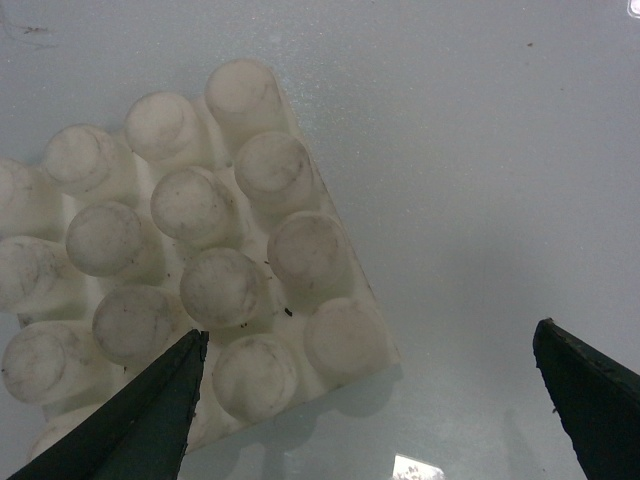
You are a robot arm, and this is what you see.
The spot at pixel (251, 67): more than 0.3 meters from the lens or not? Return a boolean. False
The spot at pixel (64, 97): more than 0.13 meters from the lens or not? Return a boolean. True
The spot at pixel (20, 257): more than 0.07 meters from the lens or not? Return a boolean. True
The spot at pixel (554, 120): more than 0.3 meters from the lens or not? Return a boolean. False
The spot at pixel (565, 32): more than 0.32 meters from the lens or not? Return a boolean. False
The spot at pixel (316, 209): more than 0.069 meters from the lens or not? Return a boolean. True
